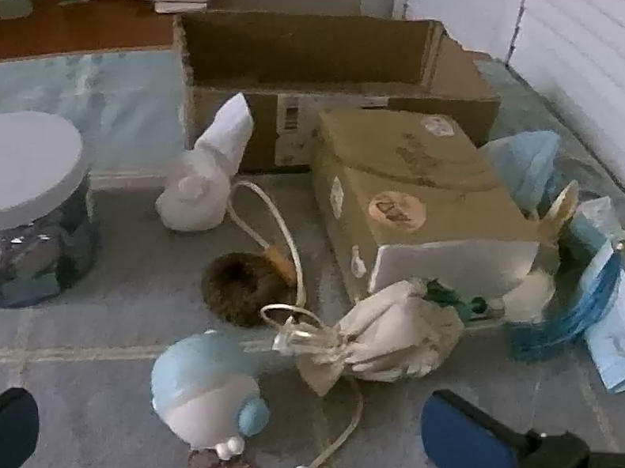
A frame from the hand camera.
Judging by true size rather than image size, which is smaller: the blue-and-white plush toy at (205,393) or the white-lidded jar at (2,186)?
The blue-and-white plush toy.
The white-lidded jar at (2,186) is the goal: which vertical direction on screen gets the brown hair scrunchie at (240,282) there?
Up.
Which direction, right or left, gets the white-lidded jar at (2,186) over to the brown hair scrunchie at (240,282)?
Right.
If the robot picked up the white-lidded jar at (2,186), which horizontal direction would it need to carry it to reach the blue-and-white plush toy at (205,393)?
Right.
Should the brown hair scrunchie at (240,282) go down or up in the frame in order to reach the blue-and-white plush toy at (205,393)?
Down.
